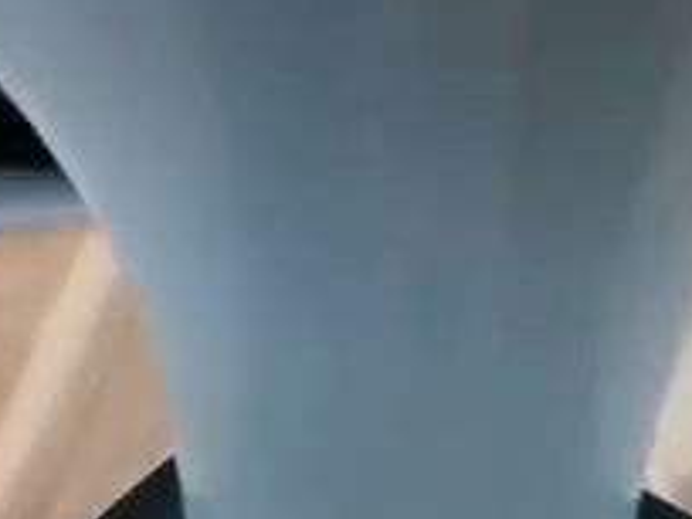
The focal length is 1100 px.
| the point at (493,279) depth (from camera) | 62 millimetres. |
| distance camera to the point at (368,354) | 65 millimetres. |
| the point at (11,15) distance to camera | 60 millimetres. |
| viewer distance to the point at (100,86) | 61 millimetres. |
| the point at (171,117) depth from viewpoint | 60 millimetres. |
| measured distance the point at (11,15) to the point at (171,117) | 11 millimetres. |
